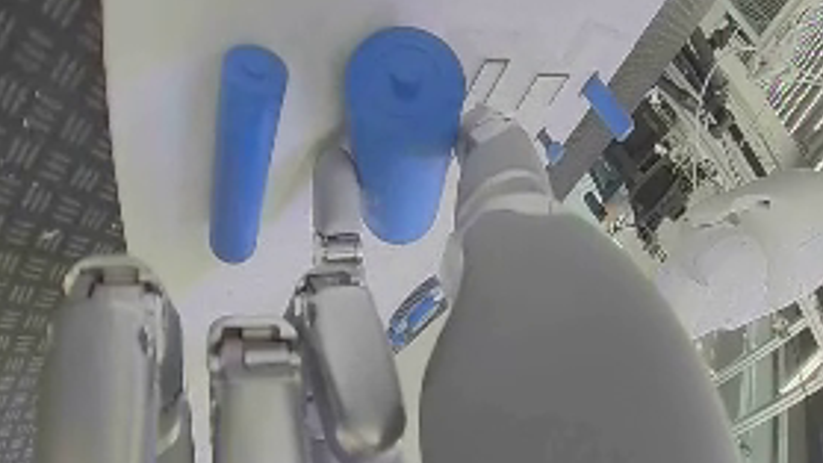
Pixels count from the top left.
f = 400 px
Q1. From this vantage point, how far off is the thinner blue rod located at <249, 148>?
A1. 8.1 centimetres

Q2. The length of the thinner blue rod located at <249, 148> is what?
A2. 5.0 centimetres

